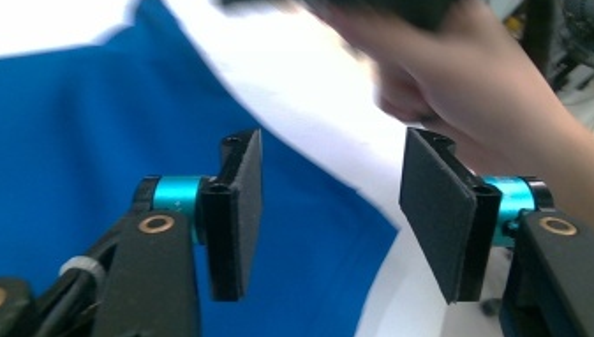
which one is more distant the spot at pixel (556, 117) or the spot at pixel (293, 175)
The spot at pixel (293, 175)

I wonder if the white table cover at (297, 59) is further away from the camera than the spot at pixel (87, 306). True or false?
True

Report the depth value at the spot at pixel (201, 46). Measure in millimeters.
293 millimetres

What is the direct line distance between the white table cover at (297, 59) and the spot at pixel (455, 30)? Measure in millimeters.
188 millimetres

